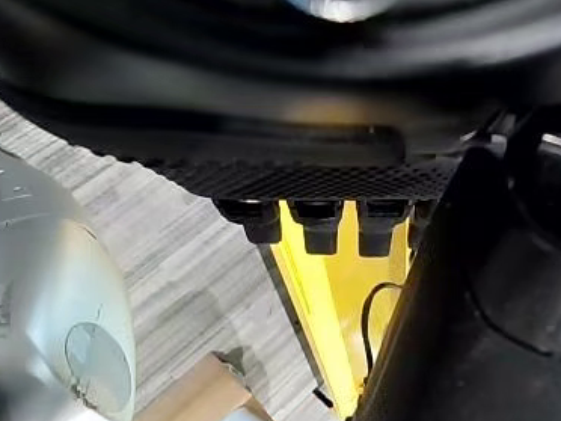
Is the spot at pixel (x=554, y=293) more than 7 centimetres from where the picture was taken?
no
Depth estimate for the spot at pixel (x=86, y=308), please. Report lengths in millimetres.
316
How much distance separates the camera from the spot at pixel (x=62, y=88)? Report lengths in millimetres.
62
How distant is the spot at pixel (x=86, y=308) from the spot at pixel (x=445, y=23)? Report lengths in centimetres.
31.5
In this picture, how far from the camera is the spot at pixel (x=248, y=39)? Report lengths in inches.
2.1
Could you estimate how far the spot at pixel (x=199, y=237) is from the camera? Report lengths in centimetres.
110.8
